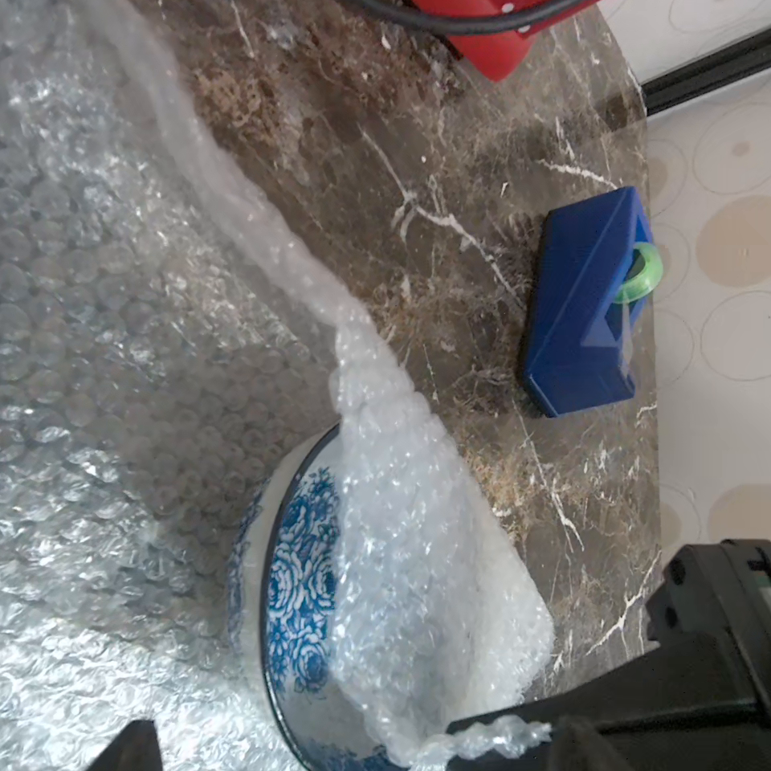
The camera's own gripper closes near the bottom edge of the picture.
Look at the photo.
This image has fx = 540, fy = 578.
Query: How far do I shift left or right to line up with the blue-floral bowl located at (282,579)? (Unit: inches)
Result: left by 0.8
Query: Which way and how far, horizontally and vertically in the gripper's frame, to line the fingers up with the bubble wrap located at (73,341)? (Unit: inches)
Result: left by 3.3 and up by 1.6
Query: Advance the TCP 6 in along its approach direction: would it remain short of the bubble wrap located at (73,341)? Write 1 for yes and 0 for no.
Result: 0
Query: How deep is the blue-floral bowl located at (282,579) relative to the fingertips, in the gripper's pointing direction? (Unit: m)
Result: 0.052
